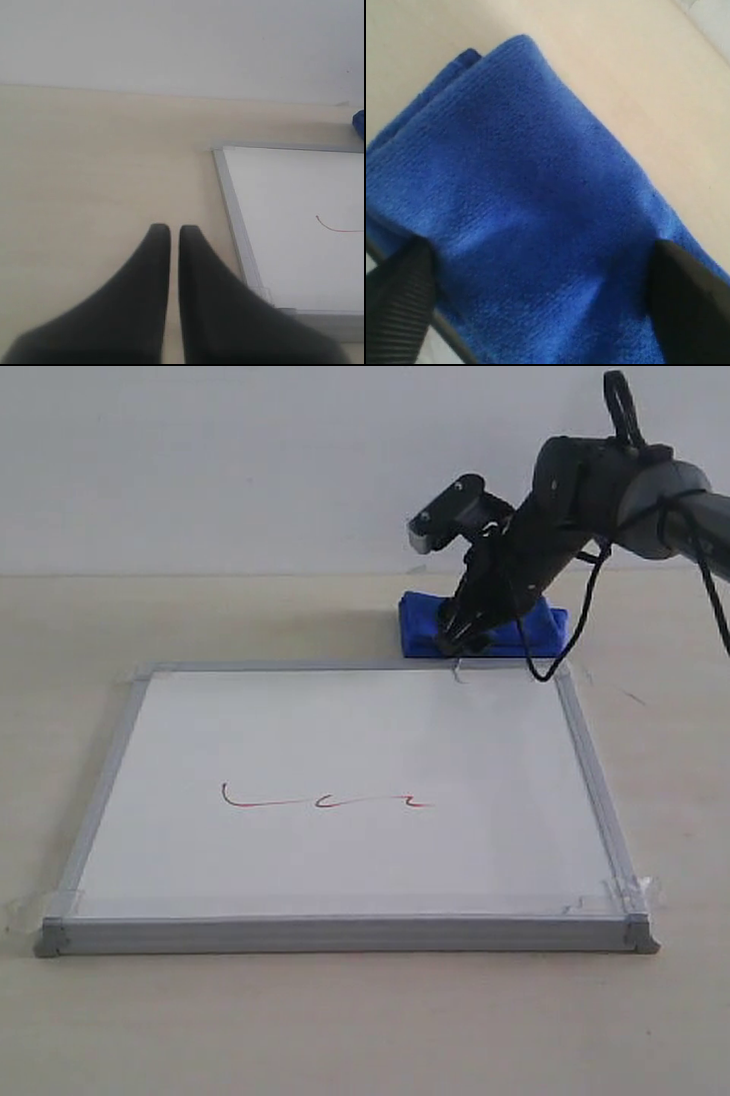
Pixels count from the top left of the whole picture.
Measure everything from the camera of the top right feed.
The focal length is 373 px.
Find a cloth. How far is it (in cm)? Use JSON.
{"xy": [531, 190], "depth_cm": 10.7}
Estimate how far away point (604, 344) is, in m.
0.11
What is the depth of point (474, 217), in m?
0.10
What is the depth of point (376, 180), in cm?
9.8
